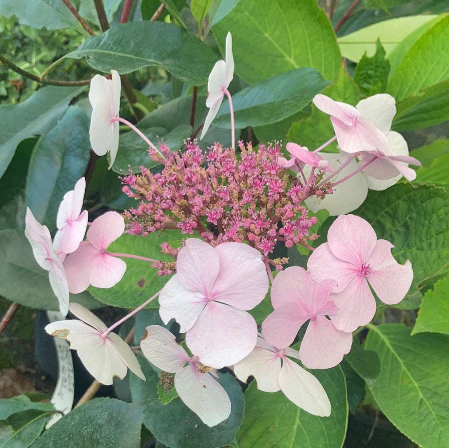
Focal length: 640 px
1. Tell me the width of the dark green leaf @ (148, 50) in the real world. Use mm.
I'd estimate 23 millimetres.
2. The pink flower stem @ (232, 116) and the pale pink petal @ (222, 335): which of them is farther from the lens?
The pink flower stem lies farther out.
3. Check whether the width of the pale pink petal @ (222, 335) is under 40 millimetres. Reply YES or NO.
YES
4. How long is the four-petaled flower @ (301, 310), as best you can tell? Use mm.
38 millimetres, roughly.
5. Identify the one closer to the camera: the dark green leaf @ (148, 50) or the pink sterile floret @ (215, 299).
The nearer one is the pink sterile floret.
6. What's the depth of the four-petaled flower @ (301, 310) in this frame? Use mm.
Maybe 221 millimetres.
